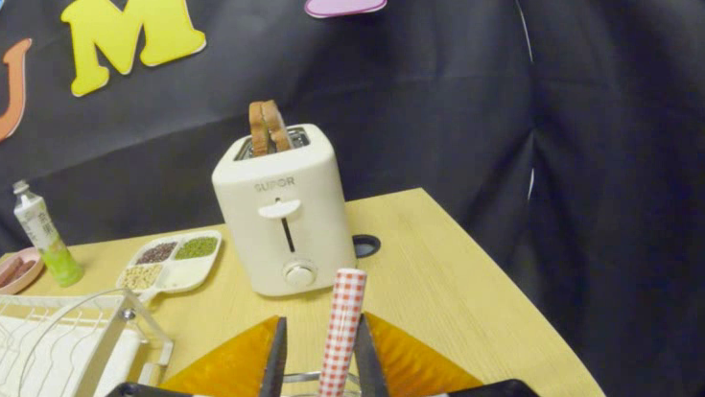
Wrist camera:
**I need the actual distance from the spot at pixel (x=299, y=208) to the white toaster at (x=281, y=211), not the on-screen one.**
Around 0.6 in.

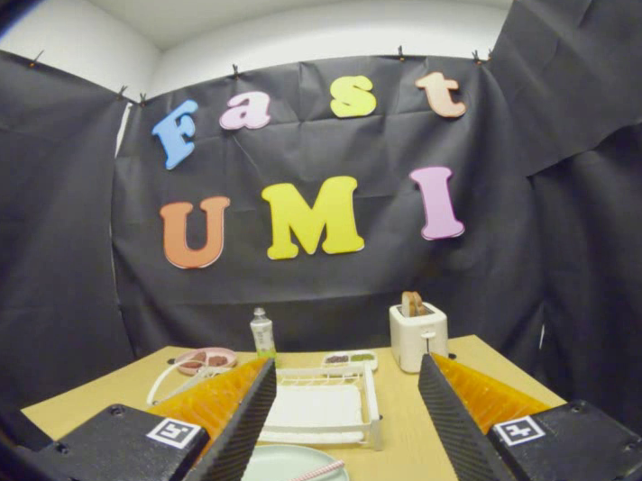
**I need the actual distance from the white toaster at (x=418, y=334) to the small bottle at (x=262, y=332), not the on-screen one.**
Around 16.0 in.

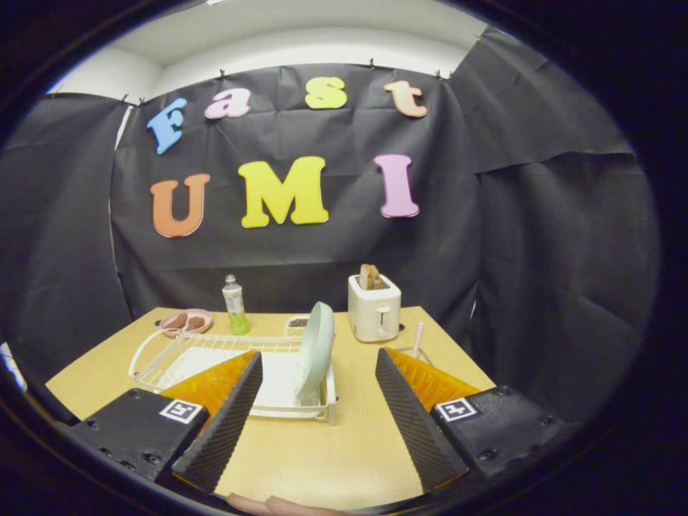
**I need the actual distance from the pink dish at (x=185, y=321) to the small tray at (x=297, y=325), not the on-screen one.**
Around 15.5 in.

